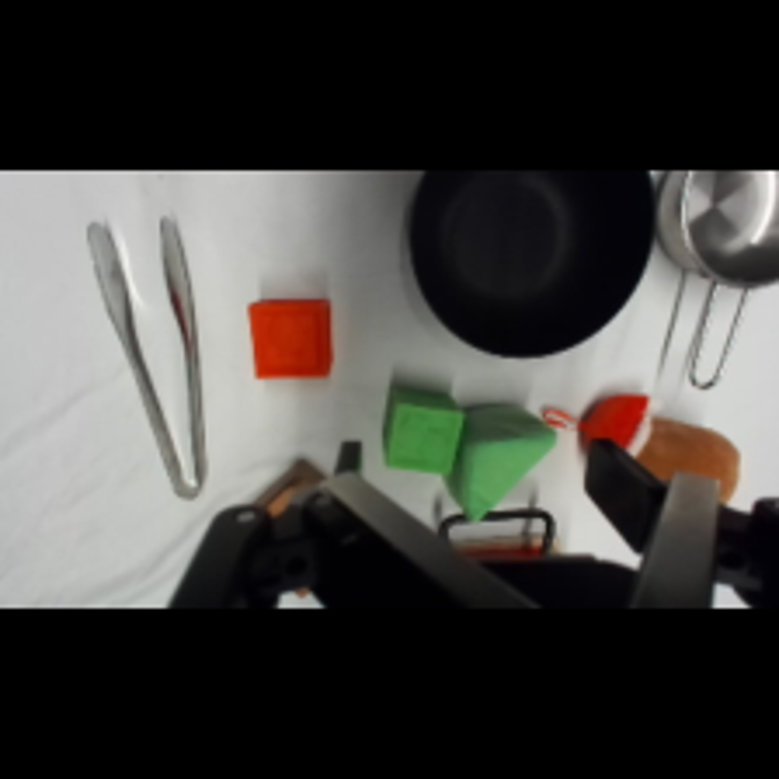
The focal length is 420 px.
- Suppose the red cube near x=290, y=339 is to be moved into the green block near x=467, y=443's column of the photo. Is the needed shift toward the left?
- no
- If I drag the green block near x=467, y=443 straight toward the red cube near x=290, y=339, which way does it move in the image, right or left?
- left
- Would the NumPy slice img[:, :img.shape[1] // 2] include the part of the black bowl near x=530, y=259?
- no
